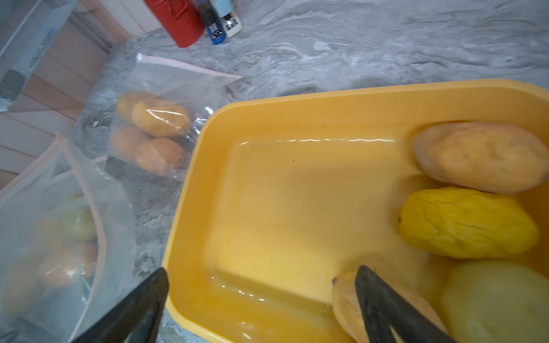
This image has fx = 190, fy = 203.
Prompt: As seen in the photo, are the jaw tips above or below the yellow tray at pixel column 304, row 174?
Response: below

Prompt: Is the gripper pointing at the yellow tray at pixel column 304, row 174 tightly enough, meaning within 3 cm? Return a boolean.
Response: false

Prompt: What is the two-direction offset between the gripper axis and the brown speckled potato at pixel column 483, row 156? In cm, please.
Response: 18.3 right, then 2.5 up

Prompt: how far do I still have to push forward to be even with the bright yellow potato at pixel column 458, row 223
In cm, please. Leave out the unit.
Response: 6.4

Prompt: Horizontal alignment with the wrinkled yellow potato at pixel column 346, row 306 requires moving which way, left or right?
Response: right

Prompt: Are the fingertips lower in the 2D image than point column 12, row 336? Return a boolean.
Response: false

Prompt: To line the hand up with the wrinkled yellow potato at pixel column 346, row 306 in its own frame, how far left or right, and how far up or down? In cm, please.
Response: 7.3 right, then 9.0 down

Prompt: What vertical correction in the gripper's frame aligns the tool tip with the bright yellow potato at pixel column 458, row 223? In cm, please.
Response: 2.2 down

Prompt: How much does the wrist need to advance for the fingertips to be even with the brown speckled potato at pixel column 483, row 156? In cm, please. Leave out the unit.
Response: 8.7

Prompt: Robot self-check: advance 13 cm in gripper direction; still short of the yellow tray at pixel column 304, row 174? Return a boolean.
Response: true

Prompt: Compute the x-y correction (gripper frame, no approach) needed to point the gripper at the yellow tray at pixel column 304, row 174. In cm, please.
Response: 5.6 right, then 4.0 down

